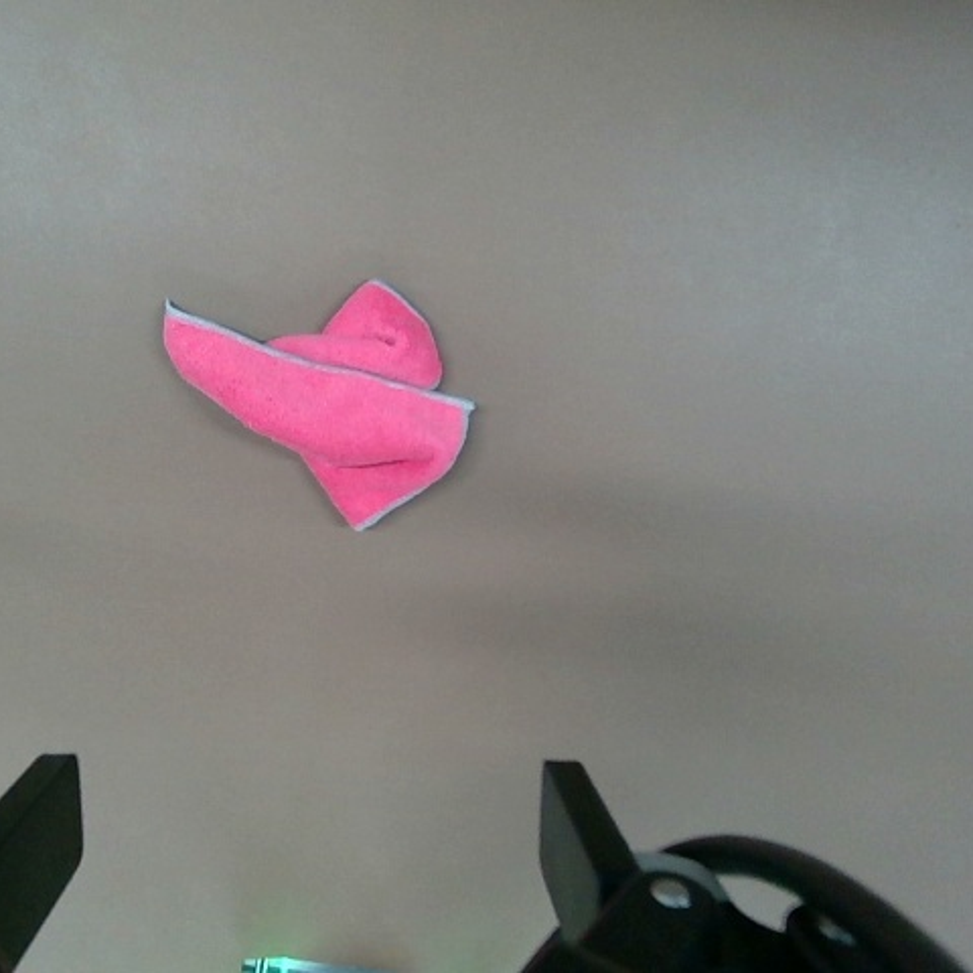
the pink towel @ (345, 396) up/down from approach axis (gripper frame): 8 centimetres up
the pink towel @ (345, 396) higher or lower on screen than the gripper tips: higher
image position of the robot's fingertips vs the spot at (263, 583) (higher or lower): lower
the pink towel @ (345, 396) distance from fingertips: 37 centimetres
